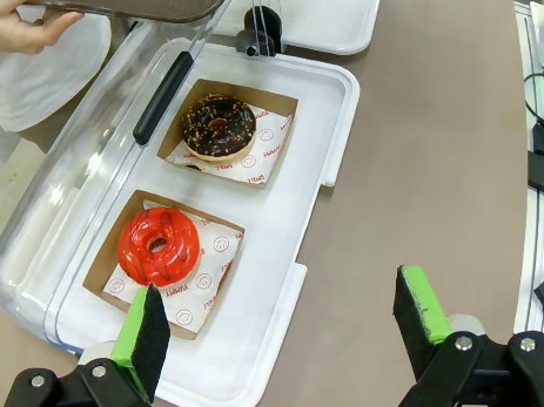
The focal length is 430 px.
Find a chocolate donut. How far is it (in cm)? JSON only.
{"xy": [220, 123], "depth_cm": 52.5}
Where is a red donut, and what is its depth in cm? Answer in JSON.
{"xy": [165, 266], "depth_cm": 43.0}
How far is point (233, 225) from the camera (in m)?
0.455
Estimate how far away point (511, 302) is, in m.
0.397
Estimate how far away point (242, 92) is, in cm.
55.5
